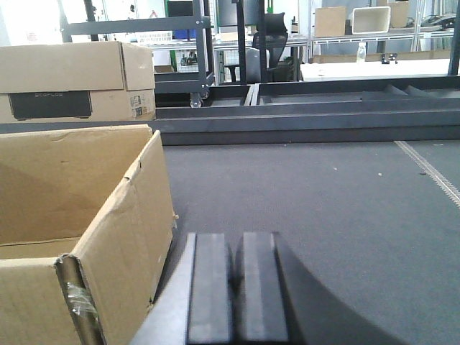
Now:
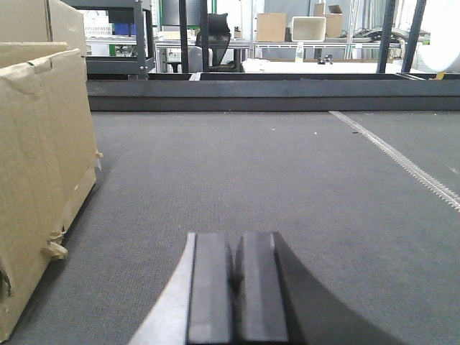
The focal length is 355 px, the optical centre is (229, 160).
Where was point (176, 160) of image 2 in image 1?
[242, 211]
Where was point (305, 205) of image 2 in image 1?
[370, 276]
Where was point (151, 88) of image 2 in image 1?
[214, 123]
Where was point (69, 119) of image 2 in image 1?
[153, 202]
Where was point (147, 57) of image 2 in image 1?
[208, 72]
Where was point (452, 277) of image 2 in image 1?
out of view
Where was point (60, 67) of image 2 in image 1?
[146, 161]
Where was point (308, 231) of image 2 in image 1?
[374, 312]
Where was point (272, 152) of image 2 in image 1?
[335, 200]
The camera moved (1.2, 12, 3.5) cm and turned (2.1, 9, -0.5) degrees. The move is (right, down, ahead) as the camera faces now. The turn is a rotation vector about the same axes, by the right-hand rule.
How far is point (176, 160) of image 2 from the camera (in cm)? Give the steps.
In image 1: (242, 211)
Lens distortion: small
Corrected for the turn = (242, 211) rotated by (-2.1, -9, 0.5) degrees = (185, 225)
Disparity in y = 225 - 160 = 65 px
Pixels from centre = 225 - 160 = 65 px
Depth = (focal length * move down - pixels from centre * move ahead) / disparity = (355 * 12 - 65 * 3.5) / 65 = (4260 - 227.5) / 65 = 4032.5 / 65 = 62.0 cm
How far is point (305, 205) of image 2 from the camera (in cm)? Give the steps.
In image 1: (370, 276)
Lens distortion: small
Corrected for the turn = (370, 276) rotated by (-2.1, -9, 0.5) degrees = (309, 286)
Disparity in y = 286 - 205 = 81 px
Pixels from centre = 286 - 160 = 126 px
Depth = (focal length * move down - pixels from centre * move ahead) / disparity = (355 * 12 - 126 * 3.5) / 81 = (4260 - 441) / 81 = 3819 / 81 = 47.1 cm
